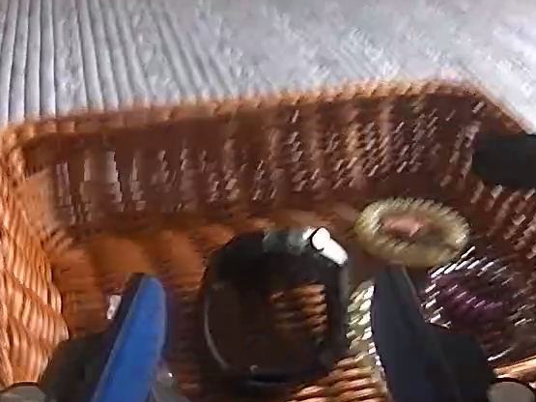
- the black watch @ [270, 310]_width: 5.8 cm
- the black watch @ [270, 310] camera range: 22.8 cm
